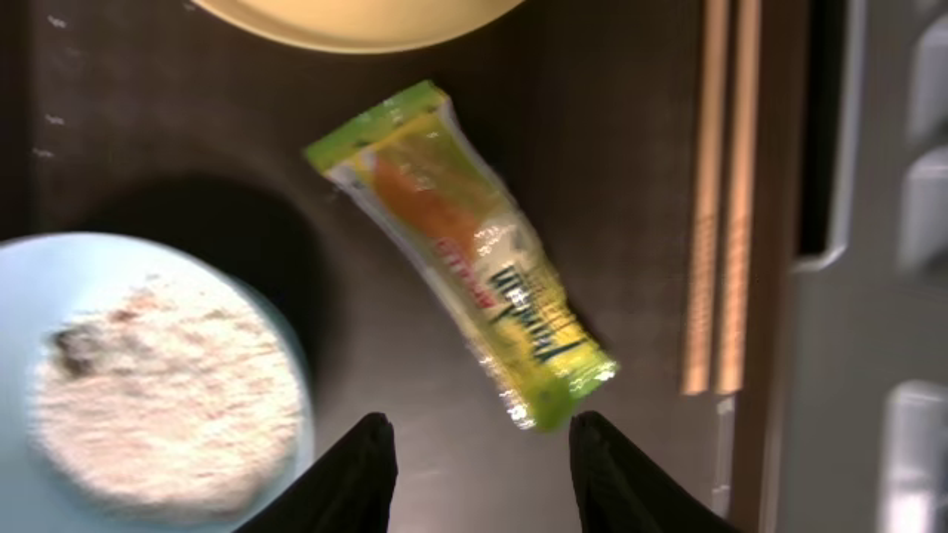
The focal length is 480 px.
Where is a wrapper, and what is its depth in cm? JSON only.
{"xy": [462, 252], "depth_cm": 18.4}
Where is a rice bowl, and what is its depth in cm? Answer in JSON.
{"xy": [45, 282], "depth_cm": 15.9}
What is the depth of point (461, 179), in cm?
18.3
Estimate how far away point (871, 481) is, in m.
0.158
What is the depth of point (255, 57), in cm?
17.6
